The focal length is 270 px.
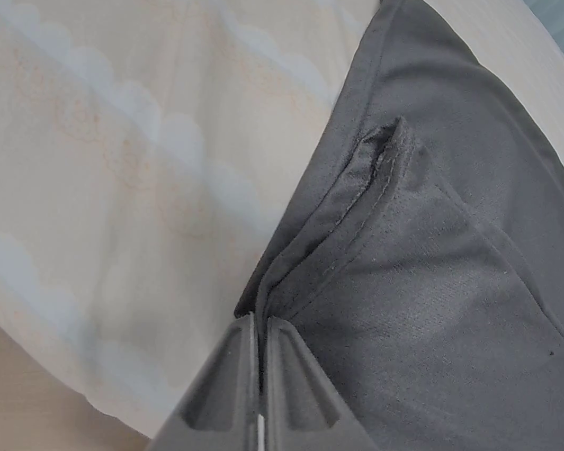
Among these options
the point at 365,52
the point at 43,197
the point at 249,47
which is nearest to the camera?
the point at 43,197

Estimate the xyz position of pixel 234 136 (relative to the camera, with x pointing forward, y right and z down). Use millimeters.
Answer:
(108, -19, -36)

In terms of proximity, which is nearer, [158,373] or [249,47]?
[158,373]

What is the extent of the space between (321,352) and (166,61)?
0.142 metres

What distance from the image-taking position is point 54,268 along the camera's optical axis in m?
0.076

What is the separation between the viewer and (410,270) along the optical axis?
0.126 metres

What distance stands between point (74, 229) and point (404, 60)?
0.658 ft

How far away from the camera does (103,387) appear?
0.081 m

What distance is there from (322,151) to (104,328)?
112 millimetres

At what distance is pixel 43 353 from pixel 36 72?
0.374 ft

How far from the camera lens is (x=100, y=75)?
0.293 ft

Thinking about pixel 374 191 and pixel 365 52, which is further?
pixel 365 52

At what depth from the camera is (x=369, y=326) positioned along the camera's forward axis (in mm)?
116

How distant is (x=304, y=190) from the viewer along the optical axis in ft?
0.376

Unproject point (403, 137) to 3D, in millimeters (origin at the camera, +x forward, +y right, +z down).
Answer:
(131, 63, -43)

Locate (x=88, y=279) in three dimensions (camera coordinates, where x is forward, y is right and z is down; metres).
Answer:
(0.081, -0.065, 0.020)

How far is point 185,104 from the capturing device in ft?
0.333

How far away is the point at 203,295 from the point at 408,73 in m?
0.171

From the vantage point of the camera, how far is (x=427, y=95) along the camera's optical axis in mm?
153

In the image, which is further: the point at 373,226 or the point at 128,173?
the point at 373,226

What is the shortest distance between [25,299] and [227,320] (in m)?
0.074

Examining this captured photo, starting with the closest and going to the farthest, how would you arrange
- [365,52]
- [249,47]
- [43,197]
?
1. [43,197]
2. [249,47]
3. [365,52]

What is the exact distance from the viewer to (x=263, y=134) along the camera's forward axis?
113mm
